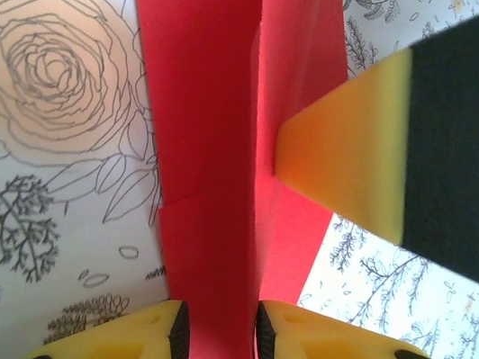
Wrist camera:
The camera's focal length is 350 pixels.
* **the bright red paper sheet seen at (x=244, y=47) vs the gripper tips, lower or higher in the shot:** higher
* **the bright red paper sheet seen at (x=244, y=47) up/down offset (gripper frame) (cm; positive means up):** 6.4
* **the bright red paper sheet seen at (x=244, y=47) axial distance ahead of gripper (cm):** 3.8
